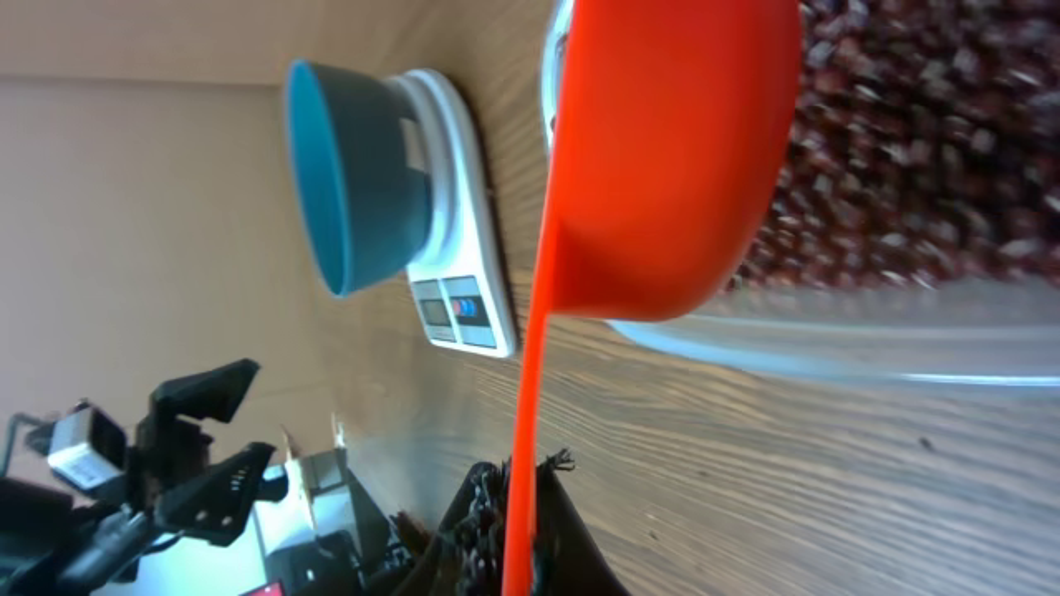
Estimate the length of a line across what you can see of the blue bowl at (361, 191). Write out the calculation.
Real size ≈ 13.9 cm
Edge pixels: (331, 68), (384, 278)
Apparent size = √((384 - 331)² + (278 - 68)²) = 217 px
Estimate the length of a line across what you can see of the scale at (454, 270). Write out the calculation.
Real size ≈ 21.4 cm
Edge pixels: (415, 69), (471, 352)
Apparent size = √((471 - 415)² + (352 - 69)²) = 288 px
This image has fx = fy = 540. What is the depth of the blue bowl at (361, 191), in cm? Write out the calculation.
Depth = focal length · real size / apparent size = 540 · 13.9 / 217 = 34.6 cm
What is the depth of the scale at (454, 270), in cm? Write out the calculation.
Depth = focal length · real size / apparent size = 540 · 21.4 / 288 = 40.1 cm
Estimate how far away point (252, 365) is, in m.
0.47
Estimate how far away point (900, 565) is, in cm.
18.0
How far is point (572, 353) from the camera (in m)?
0.33
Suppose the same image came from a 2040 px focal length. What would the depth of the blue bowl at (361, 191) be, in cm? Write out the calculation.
Depth = focal length · real size / apparent size = 2040 · 13.9 / 217 = 130.7 cm
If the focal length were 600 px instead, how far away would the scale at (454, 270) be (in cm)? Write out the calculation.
Depth = focal length · real size / apparent size = 600 · 21.4 / 288 = 44.6 cm
